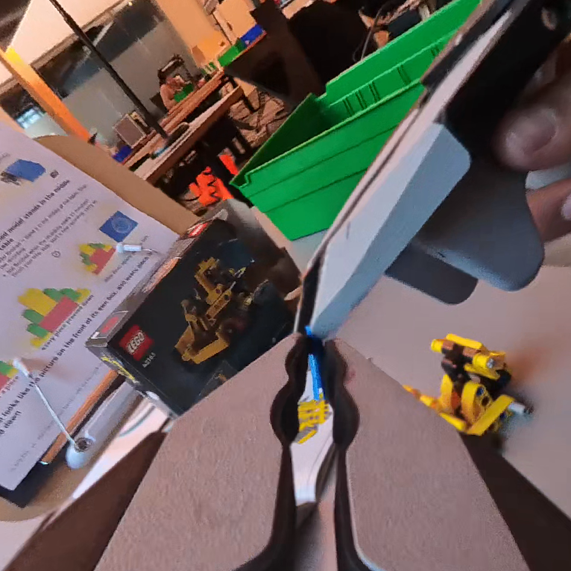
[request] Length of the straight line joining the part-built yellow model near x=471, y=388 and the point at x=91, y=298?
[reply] Close to 354 mm.
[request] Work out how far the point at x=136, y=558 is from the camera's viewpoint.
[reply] I'd estimate 65 mm.
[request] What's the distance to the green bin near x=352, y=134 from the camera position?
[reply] I'd estimate 496 mm.
